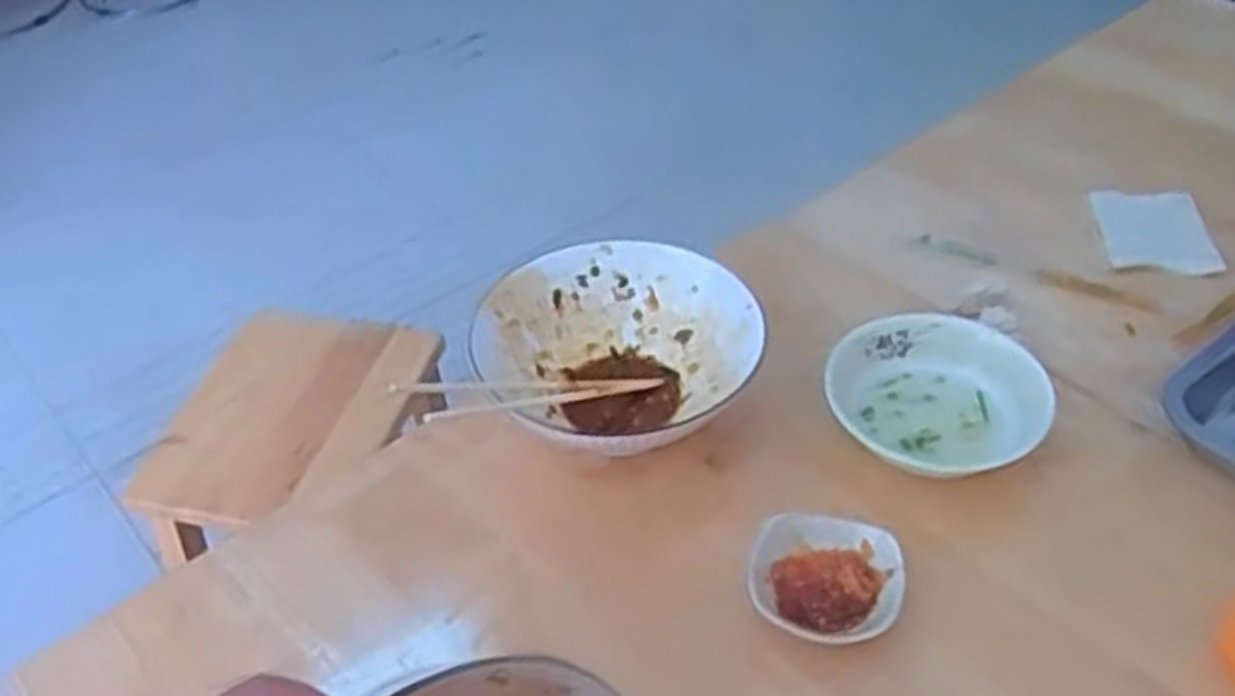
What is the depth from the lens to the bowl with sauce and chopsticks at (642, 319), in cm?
81.6
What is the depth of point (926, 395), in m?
0.786
